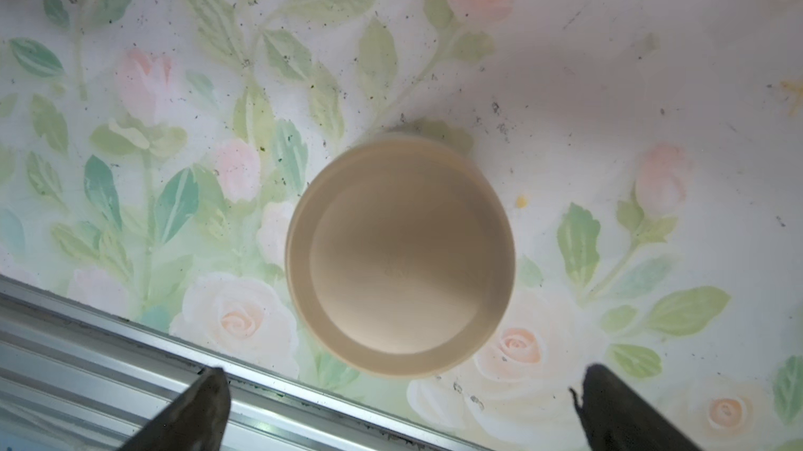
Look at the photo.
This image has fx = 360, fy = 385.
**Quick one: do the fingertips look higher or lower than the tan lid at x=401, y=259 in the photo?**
In the photo, the fingertips appear lower than the tan lid at x=401, y=259.

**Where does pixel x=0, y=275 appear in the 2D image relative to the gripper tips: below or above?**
Pixel x=0, y=275 appears above the gripper tips in the 2D image.

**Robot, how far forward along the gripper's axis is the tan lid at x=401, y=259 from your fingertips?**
It's 42 millimetres.

